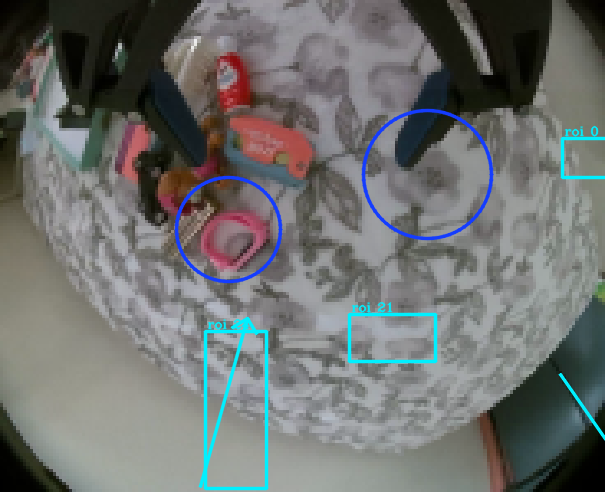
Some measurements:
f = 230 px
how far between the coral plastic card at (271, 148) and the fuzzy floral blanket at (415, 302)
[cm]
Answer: 19.9
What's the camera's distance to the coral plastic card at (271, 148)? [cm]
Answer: 16.3
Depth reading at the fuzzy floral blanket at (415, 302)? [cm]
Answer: 21.3
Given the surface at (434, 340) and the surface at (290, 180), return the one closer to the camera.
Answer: surface at (290, 180)
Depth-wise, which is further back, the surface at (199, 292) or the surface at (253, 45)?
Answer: surface at (199, 292)
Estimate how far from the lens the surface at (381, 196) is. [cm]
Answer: 18.4
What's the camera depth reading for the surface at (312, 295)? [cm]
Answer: 22.0
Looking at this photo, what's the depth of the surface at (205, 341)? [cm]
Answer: 26.5
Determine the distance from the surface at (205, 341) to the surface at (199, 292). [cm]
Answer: 8.3
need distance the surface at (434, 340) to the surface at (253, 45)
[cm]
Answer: 36.6
